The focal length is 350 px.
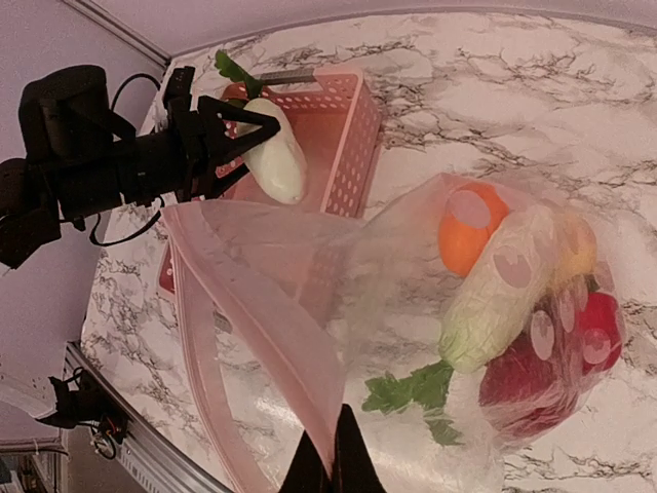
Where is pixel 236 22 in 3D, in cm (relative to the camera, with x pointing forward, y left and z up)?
(57.3, 15.9, 42.3)

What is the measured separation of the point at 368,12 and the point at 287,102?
0.670 ft

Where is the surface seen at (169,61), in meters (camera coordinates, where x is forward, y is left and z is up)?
(0.745, 0.372, 0.453)

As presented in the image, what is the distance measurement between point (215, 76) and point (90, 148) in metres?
0.444

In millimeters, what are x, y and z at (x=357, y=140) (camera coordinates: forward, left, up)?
(352, -39, 106)

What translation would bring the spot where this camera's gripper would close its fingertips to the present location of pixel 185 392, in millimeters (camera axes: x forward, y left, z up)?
(368, 198, -165)

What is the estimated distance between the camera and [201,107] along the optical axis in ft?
0.929

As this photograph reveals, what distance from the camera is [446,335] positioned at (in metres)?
0.200

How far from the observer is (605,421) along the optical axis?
0.731ft

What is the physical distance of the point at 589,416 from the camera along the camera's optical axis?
0.232 m

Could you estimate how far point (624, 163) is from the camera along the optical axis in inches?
10.18

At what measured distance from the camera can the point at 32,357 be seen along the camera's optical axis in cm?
59.8

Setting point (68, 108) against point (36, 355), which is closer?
point (68, 108)

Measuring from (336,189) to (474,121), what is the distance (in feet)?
0.573

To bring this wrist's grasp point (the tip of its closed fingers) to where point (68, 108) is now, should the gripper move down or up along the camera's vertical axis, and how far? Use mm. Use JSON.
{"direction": "up", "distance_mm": 144}

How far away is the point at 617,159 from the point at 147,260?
2.239 ft

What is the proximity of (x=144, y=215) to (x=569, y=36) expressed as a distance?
72.2cm

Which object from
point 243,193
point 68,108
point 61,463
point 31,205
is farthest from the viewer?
point 61,463

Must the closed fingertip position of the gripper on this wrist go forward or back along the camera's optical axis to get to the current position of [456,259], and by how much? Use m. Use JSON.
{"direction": "forward", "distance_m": 0.149}

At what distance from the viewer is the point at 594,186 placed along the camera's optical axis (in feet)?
0.896

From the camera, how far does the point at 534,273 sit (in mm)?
194

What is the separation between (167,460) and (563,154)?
2.204ft

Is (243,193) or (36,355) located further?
(36,355)

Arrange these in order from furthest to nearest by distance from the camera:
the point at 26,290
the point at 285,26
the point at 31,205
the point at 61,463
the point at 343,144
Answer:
the point at 61,463 > the point at 26,290 > the point at 285,26 > the point at 343,144 > the point at 31,205

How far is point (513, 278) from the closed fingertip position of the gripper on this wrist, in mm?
155

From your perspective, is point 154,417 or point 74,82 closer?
point 74,82

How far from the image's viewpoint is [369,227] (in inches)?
14.01
